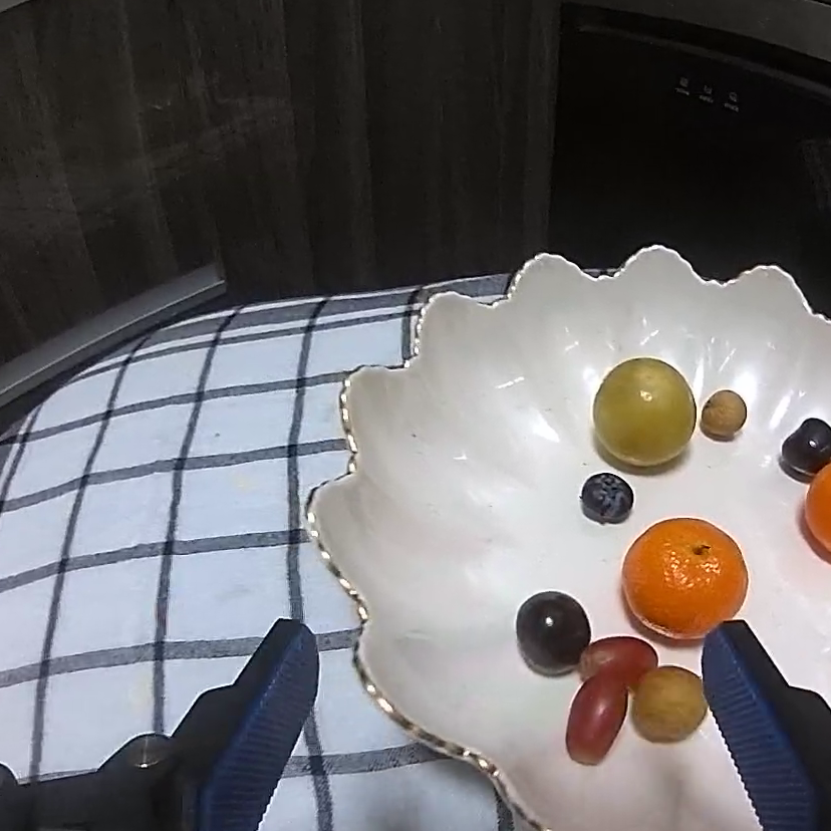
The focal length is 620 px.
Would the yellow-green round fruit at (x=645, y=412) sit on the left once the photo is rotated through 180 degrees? yes
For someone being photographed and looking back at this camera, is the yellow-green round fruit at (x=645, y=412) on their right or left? left
